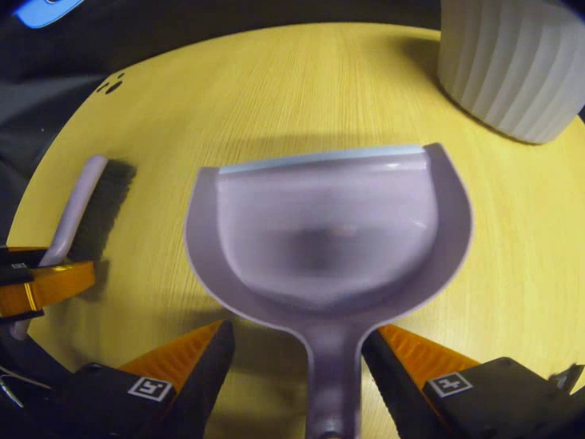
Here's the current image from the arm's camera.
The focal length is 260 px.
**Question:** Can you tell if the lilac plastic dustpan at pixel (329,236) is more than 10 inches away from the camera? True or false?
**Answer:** false

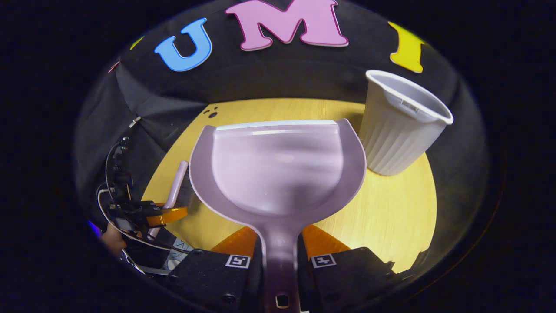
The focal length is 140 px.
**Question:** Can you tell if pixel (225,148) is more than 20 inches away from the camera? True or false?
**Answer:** false

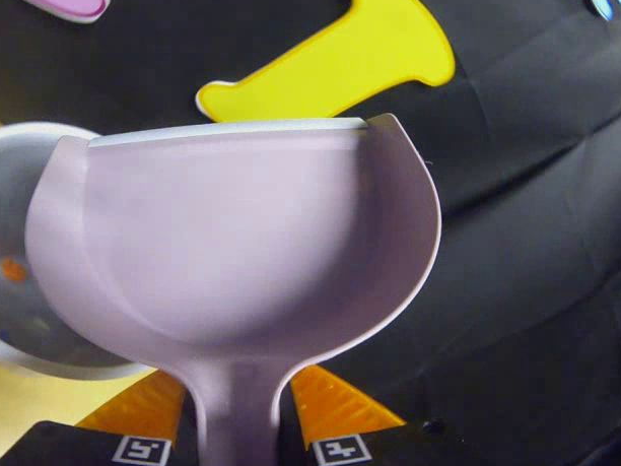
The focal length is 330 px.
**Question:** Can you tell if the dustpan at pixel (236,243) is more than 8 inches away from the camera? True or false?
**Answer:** false

